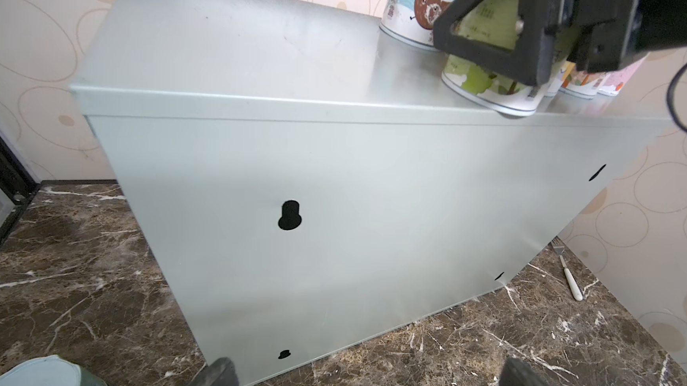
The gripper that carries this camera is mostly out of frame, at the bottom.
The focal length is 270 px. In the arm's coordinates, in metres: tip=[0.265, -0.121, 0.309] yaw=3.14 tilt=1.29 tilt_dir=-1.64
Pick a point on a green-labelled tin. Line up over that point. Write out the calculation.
Green-labelled tin: at (483, 82)
Where the gripper would land: below the image
Offset right in the image ~ 0.067 m
Offset up in the image ~ 0.150 m
Image right, in the arm's axes = (cos(yaw), sin(yaw)) = (cos(3.14), sin(3.14)) = (-1.000, 0.002)
Image up, in the arm's axes = (-sin(yaw), cos(yaw)) = (-0.002, -1.000)
Move = offset right * image right + offset up * image up = 0.067 * (-1.000, 0.002) + 0.150 * (-0.002, -1.000) = (-0.067, -0.150) m
Goal = tip + move = (0.265, -0.121) + (-0.067, -0.150) = (0.198, -0.271) m
Distance to move = sqrt((-0.067)**2 + (-0.150)**2) = 0.164 m
Lined up before moving (within 0.02 m)? 0.164 >= 0.02, so no
